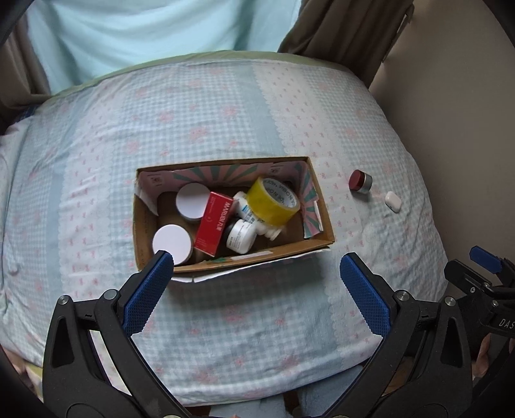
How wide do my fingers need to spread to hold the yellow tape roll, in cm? 8.7 cm
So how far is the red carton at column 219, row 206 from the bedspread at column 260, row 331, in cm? 24.3 cm
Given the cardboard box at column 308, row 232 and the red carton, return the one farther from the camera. the cardboard box
